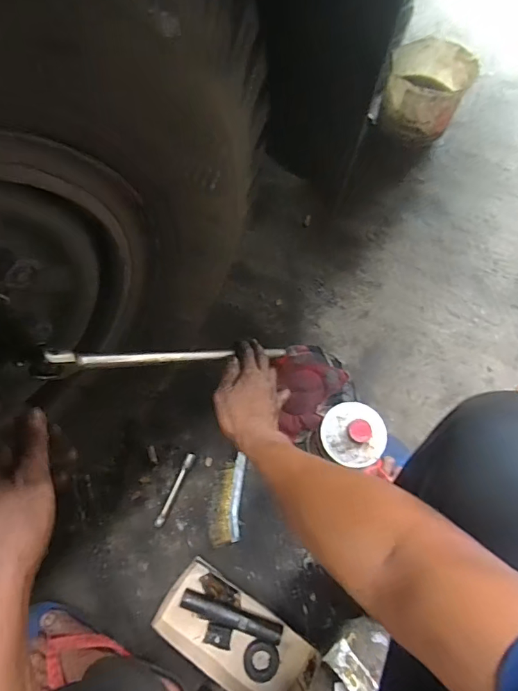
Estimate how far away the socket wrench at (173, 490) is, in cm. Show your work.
Opposite edges: (193, 453), (156, 528)
Physical size parallel to the image plane ≈ 13.9 cm
Size in pixels = √((193 - 156)² + (528 - 453)²) = 84 px
Focal length ≈ 430 px
Distance from the camera = focal length × physical size / size in pixels = 430 × 13.9 / 84 = 71.2 cm
